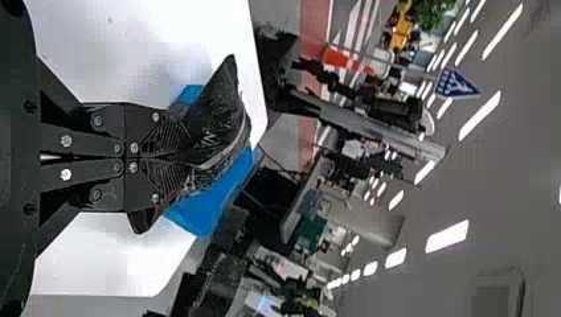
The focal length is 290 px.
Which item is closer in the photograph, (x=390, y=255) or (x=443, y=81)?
(x=443, y=81)

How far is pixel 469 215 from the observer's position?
3928 millimetres

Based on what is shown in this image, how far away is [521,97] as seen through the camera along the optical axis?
3.968 m

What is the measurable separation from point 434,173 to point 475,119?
1.447 metres

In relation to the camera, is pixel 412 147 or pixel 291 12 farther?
pixel 291 12

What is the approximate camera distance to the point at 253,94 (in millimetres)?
762

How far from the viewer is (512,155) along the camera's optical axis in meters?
3.526

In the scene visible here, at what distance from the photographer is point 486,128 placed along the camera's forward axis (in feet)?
15.368

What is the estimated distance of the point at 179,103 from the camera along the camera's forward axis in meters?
0.478

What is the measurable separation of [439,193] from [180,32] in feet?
19.557

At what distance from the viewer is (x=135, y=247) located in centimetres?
54.6

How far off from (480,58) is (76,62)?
8.352 metres

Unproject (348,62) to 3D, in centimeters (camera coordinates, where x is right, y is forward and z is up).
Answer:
(93.9, 395.6, 131.5)

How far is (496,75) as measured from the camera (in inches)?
205.72

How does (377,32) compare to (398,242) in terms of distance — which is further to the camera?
(377,32)

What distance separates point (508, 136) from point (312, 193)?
3015 millimetres

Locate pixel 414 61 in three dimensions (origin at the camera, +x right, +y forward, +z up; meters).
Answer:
(5.405, 11.486, 3.887)
